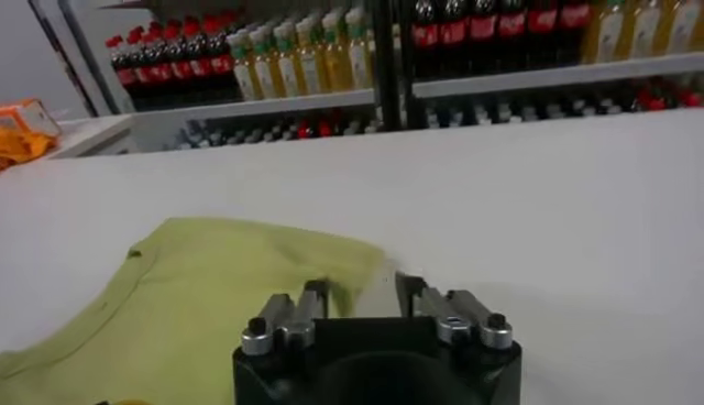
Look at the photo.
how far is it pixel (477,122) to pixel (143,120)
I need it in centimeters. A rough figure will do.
approx. 110 centimeters

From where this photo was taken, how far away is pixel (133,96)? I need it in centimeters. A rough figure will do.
approx. 123 centimeters

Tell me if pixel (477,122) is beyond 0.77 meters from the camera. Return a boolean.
true

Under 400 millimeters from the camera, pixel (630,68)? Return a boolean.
false

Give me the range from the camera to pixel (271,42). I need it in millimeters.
approx. 1073 millimeters

